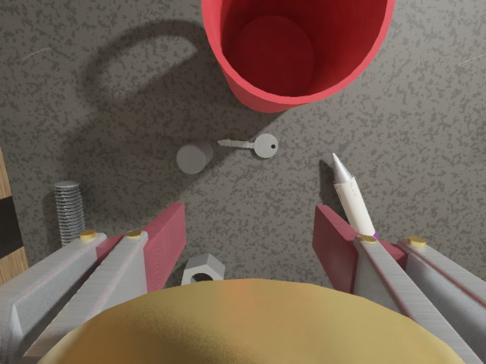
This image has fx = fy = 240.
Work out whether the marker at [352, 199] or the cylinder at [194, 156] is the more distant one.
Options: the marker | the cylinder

the marker

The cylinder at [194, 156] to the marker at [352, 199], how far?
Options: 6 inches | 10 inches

6 inches

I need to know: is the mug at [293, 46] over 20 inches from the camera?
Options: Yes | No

No

